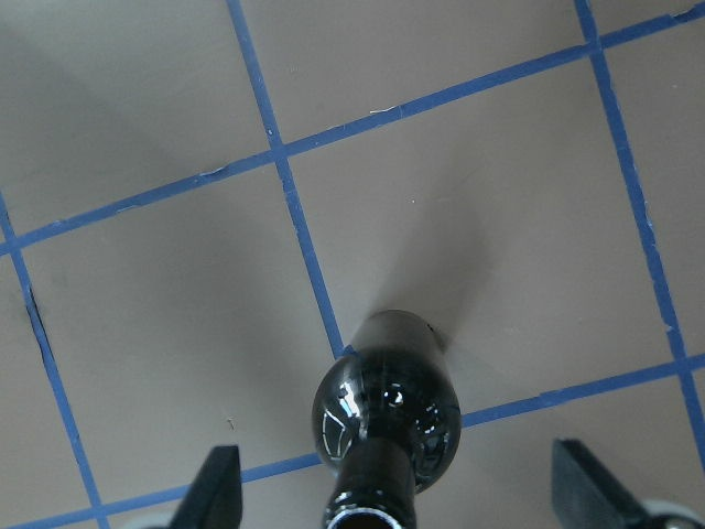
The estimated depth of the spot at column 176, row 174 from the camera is 40.3 cm.
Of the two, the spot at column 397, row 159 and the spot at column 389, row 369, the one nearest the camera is the spot at column 389, row 369.
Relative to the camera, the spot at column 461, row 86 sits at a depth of 37.3 cm.
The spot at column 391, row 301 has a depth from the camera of 39.0 cm.
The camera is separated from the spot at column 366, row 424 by 21.8 cm.
